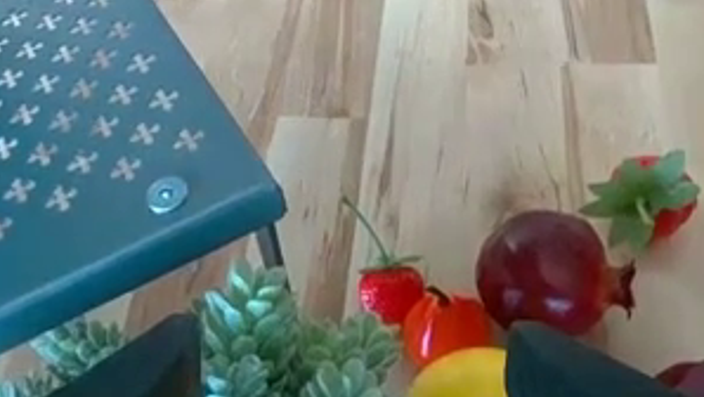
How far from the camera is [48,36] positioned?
8.47 inches

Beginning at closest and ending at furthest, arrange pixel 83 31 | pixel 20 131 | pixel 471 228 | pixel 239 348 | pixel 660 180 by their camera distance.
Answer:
pixel 239 348 < pixel 20 131 < pixel 83 31 < pixel 660 180 < pixel 471 228

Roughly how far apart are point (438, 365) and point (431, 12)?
0.234m

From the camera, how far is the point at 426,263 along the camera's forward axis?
0.331 m

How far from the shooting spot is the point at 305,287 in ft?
1.069

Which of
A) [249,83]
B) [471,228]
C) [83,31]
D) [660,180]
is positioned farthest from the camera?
[249,83]

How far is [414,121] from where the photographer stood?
38.5 centimetres

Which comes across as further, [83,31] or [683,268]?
[683,268]

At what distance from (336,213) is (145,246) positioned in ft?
0.607

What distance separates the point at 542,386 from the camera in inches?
3.73

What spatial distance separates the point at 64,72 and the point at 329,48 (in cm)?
23.1

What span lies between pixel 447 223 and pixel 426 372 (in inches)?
3.71

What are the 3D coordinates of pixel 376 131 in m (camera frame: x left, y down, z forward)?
(-0.011, -0.033, 0.381)

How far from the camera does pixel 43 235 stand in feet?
0.563

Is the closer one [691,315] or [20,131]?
[20,131]

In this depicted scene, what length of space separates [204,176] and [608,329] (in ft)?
0.645

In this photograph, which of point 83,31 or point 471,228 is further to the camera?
point 471,228

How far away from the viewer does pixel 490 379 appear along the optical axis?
0.258 m

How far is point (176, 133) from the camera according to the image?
7.42 inches

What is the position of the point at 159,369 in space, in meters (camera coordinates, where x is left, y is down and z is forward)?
(0.022, 0.019, 0.084)

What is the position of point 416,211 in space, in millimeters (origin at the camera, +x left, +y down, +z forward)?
(-28, 6, 349)

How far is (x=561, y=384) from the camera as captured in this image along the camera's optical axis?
9.0 cm

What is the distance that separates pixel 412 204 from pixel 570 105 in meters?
0.099
